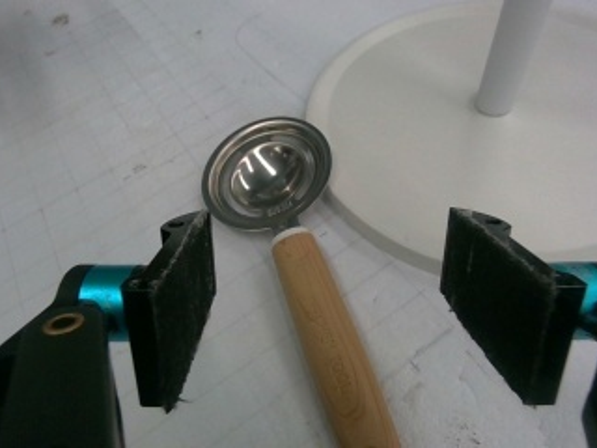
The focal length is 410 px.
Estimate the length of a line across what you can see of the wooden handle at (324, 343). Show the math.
Real span ≈ 2.2 cm
Edge pixels: (305, 351), (356, 332)
Apparent span = √((356 - 305)² + (351 - 332)²) = 54 px
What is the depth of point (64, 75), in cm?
32.8
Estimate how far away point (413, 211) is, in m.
0.19
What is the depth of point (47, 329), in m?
0.06
